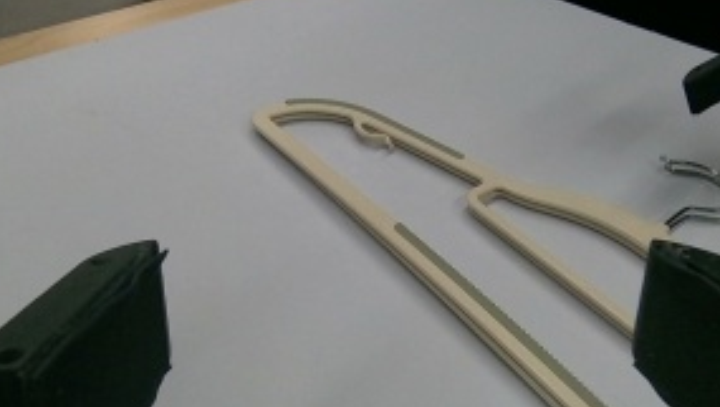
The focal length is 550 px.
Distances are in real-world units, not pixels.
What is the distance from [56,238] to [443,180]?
0.678 ft

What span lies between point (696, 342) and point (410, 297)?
17.4 centimetres

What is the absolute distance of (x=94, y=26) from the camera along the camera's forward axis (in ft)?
1.608

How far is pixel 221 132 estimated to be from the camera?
34.2 centimetres

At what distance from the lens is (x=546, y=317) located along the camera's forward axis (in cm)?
24.7

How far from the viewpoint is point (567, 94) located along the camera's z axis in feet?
1.339

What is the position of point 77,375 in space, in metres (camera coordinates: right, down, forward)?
(-0.035, 0.021, 0.066)

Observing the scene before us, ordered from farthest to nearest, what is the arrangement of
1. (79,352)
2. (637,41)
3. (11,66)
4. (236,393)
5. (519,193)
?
(637,41), (11,66), (519,193), (236,393), (79,352)

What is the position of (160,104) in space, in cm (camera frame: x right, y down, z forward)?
(-13.2, -6.5, 36.3)

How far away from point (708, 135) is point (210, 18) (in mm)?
390

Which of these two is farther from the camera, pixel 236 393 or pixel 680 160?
pixel 680 160

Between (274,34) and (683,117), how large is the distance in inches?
12.31

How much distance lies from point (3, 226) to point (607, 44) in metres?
0.469

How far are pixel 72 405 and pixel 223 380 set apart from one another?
15.3cm

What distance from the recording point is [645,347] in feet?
0.299

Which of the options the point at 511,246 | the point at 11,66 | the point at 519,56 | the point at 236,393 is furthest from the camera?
the point at 519,56

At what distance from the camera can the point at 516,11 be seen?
527mm

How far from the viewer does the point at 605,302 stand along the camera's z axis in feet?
0.825

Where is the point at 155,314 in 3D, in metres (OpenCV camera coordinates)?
(-0.033, 0.018, 0.087)

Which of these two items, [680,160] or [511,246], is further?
[680,160]

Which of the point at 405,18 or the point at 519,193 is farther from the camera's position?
the point at 405,18

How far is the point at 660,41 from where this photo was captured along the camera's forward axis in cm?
49.2

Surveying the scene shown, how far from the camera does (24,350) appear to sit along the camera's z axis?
0.061 m
